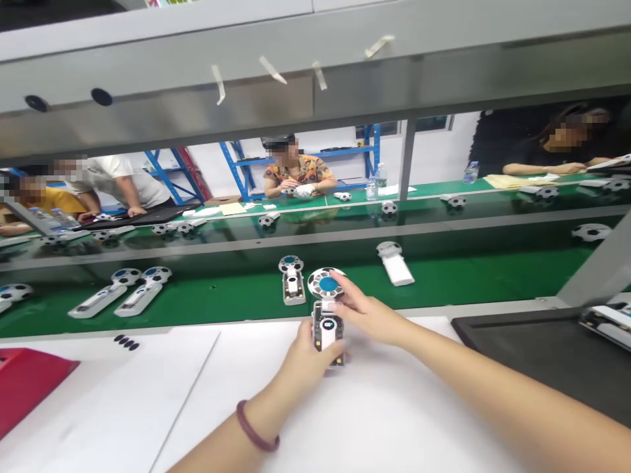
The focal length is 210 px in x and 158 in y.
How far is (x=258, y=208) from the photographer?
50.85 inches

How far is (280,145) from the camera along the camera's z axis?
4.002 feet

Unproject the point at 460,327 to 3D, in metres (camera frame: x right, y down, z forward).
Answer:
(0.229, 0.190, 0.321)

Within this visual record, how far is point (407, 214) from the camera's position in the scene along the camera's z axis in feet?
3.745

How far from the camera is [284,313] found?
62.8 cm

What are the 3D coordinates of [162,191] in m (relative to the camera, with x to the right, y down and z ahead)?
(-1.378, -0.537, 1.876)

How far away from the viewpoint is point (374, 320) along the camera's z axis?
0.258 m

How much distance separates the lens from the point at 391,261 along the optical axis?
19.45 inches

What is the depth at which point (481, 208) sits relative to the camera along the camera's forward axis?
1.545 meters

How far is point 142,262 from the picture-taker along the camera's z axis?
1.878 m

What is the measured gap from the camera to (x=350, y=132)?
2.965 meters

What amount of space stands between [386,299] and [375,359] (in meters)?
0.190

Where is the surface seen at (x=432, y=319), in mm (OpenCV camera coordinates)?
(207, 194, 361)

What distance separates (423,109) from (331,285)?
38.95 inches

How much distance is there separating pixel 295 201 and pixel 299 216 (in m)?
0.139
